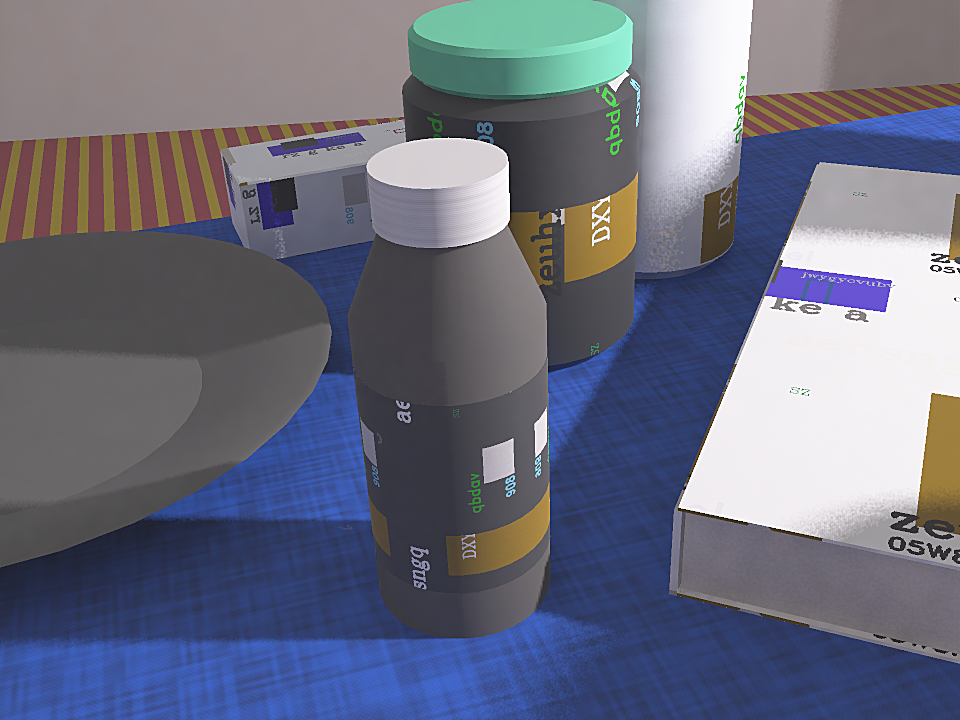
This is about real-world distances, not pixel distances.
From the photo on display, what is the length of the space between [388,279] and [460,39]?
12.9 cm

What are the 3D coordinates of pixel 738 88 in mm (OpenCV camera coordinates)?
(95, -100, 407)

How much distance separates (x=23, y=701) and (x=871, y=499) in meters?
0.21

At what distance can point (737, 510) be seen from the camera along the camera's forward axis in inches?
10.53

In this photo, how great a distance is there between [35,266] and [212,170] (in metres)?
2.25

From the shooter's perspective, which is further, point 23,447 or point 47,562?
point 23,447

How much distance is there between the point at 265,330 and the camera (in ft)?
1.27

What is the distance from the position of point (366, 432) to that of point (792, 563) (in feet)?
0.35

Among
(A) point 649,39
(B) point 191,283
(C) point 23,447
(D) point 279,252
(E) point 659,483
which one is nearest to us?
(E) point 659,483

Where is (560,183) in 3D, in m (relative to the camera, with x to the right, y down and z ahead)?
(0.025, -0.054, 0.340)

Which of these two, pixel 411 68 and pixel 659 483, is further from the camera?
pixel 411 68

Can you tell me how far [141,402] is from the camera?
0.37 meters

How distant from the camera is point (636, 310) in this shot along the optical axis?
1.363 feet

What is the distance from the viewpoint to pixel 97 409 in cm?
36.5

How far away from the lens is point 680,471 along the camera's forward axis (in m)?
0.33

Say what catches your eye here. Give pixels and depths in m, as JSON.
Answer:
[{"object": "jar", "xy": [553, 141], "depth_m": 0.333}]

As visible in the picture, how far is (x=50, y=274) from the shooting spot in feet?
1.43

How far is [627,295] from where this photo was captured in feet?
1.25
